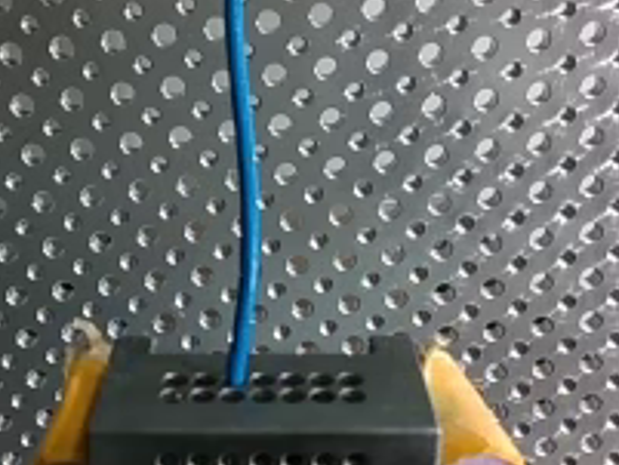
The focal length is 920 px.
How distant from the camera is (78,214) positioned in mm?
376

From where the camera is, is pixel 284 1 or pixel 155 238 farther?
pixel 155 238

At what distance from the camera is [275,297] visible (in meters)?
0.393

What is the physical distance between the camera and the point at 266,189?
37.6 centimetres

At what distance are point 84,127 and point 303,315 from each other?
0.121m

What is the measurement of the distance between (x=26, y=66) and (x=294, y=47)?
104 millimetres

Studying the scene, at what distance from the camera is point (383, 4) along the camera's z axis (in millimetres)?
355

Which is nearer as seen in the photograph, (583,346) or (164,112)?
(164,112)

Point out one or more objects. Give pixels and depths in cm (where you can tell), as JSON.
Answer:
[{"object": "black connector", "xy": [263, 408]}, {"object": "perforated counter", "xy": [580, 204], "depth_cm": 38.4}]

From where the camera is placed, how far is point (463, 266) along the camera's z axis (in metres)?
0.395

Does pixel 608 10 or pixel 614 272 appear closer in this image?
pixel 608 10

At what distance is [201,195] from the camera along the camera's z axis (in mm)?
375

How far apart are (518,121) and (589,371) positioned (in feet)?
0.387

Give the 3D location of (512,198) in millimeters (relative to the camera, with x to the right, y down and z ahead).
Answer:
(82, -14, 382)

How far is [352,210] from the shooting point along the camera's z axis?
381 millimetres

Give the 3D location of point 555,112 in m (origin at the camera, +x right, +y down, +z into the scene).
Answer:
(0.096, -0.047, 0.371)

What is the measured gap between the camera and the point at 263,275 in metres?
0.389

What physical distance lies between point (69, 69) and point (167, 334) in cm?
11.9
